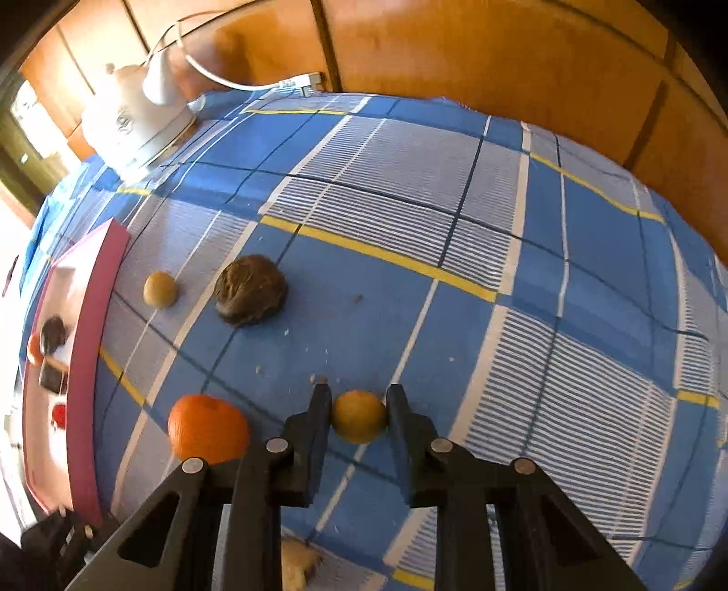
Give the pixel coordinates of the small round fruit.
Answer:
(360, 416)

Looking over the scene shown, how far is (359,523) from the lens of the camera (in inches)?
4.31

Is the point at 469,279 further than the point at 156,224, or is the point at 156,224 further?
the point at 156,224

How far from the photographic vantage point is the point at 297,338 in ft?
0.49

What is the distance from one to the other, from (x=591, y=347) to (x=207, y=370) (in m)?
0.23

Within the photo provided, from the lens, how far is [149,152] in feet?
0.81

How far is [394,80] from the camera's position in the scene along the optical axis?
0.25m

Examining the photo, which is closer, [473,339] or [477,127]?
[473,339]

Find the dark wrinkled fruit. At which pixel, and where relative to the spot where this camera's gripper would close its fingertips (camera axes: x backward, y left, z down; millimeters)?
[250, 296], offset (-12, 58, -48)

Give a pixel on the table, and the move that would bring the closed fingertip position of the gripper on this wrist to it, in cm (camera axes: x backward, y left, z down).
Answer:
(501, 227), offset (-3.0, -9.2, -9.5)

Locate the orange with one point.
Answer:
[207,428]

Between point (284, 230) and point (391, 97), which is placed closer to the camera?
point (284, 230)

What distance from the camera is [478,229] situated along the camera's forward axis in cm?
16.1

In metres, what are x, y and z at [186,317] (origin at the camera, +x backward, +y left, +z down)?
(-0.165, 0.116, 0.000)

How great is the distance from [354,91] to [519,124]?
0.697 feet

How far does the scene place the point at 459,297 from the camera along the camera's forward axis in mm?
147

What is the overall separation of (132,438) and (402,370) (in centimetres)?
18.8

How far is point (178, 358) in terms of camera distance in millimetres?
154

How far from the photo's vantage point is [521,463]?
67 millimetres

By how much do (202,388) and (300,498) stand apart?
0.364ft

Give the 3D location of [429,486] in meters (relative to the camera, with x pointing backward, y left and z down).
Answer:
(-0.067, -0.020, 0.047)
